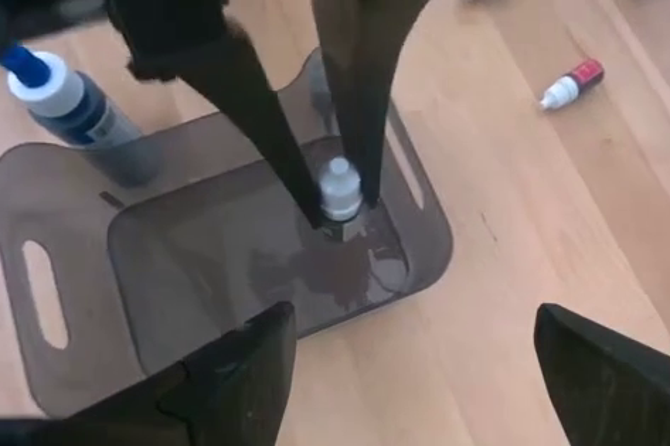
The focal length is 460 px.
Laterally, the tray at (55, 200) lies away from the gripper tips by 18.2 centimeters to the left.
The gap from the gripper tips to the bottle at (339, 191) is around 7.3 centimeters.
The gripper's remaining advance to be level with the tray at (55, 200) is 13.9 centimeters.
